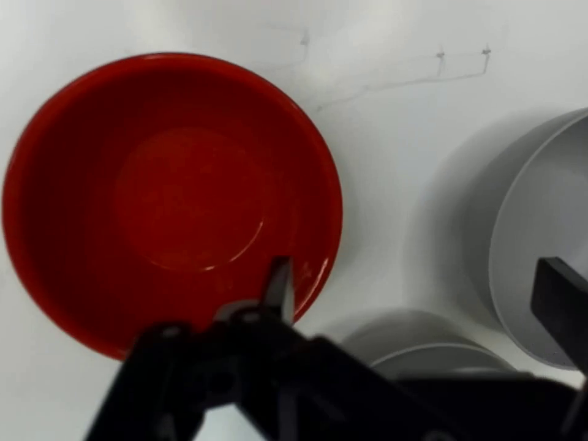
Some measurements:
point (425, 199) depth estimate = 30.8 centimetres
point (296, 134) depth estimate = 24.0 centimetres
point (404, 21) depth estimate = 27.9 centimetres
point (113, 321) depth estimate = 25.4 centimetres
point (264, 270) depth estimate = 28.8 centimetres
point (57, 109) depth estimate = 21.6 centimetres
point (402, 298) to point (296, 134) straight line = 15.3 centimetres
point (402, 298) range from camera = 32.3 centimetres
